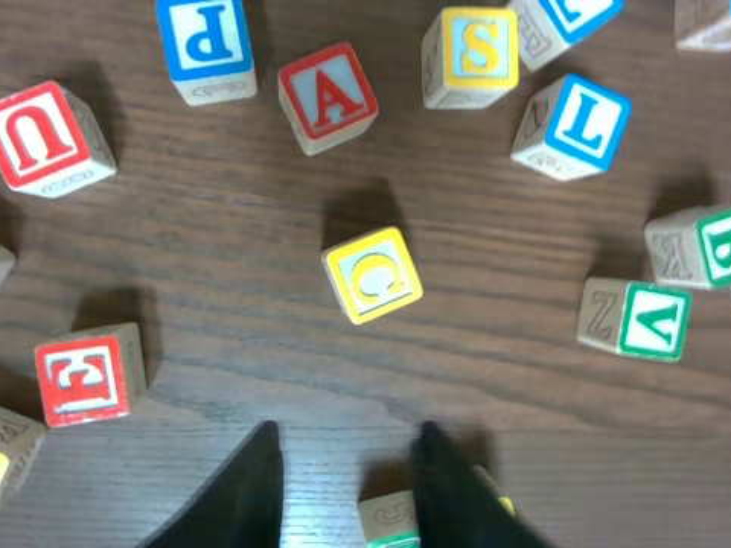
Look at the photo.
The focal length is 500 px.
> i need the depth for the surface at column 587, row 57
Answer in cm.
22.8 cm
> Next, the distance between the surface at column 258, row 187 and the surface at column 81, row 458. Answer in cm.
13.6 cm
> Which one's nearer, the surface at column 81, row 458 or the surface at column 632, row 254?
the surface at column 81, row 458
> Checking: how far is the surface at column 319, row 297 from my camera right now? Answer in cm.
21.4 cm
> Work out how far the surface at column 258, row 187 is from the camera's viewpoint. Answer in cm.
20.8 cm
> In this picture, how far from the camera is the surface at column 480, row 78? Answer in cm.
19.0 cm
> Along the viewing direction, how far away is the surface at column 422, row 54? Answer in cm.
21.3 cm
